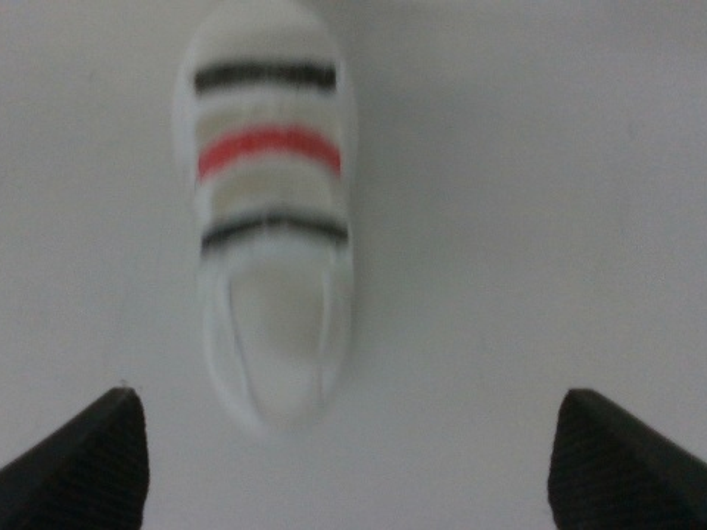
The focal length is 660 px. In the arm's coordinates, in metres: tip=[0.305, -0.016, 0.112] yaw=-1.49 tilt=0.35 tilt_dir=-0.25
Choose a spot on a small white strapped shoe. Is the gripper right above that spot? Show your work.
Small white strapped shoe: at (268, 221)
Where the gripper would land: (305, 380)
Error right in the image ≈ -0.009 m
Error up in the image ≈ 0.044 m
Image right, in the arm's axes = (cos(yaw), sin(yaw)) = (cos(-1.49), sin(-1.49)) = (0.081, -0.997)
Image up, in the arm's axes = (-sin(yaw), cos(yaw)) = (0.997, 0.081)
Move = error right × image right + error up × image up = -0.009 × (0.081, -0.997) + 0.044 × (0.997, 0.081) = (0.043, 0.013) m
Target = tip + move = (0.305, -0.016) + (0.043, 0.013) = (0.348, -0.003) m
Distance to move = √(0.043² + 0.013²) = 0.045 m
Lined up (within 0.02 m)? 0.045 ≥ 0.02, so no
